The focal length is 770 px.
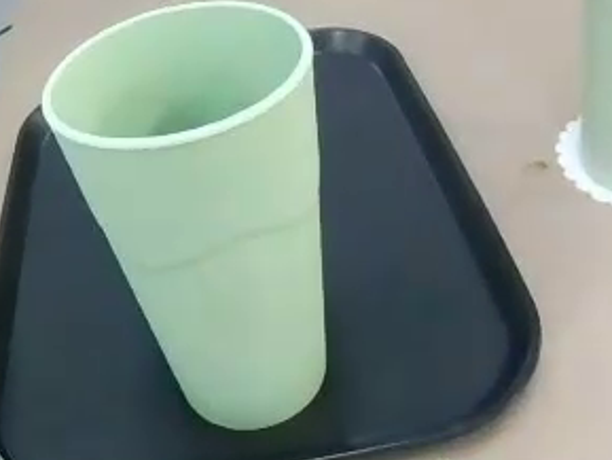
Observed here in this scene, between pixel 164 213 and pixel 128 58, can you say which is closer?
pixel 164 213

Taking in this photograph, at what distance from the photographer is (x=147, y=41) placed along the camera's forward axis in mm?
263

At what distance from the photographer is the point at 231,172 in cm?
21.5

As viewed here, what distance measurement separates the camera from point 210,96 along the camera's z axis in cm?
28.1

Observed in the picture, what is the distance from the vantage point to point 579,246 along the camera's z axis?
1.238 ft

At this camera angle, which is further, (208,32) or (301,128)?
(208,32)

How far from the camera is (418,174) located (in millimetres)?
425

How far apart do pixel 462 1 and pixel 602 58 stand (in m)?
0.249

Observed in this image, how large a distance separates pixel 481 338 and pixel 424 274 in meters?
0.047

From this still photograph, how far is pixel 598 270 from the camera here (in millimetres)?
364

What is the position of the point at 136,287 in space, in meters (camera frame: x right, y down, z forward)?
(-0.059, 0.020, 0.262)

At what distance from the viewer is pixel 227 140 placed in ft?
0.680

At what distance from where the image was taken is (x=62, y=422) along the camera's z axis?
1.078 feet

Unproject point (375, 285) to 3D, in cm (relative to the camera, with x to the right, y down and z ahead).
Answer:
(3.4, 2.6, 37.1)

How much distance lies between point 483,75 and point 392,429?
281 millimetres

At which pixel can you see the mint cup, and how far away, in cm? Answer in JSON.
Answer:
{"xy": [198, 223], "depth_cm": 22.5}

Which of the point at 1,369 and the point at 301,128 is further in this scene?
the point at 1,369

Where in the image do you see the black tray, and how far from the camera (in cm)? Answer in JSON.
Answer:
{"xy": [435, 257], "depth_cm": 37.9}

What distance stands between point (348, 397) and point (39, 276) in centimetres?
18.8
